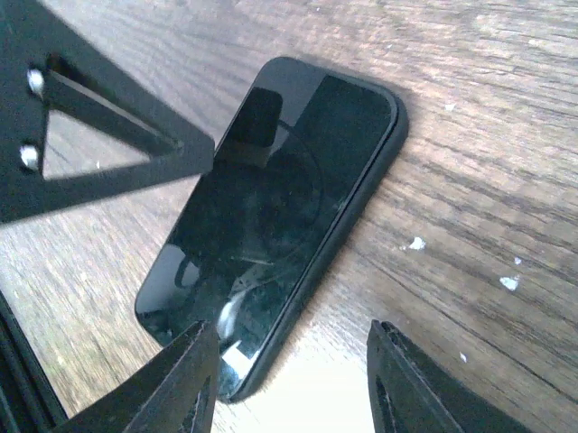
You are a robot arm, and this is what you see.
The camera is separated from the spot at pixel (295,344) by 152mm.
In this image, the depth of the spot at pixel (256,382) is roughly 147mm.
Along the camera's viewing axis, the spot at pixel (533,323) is 114mm out.
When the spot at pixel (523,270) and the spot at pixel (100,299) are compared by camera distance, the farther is the spot at pixel (100,299).
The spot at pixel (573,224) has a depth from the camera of 114mm.
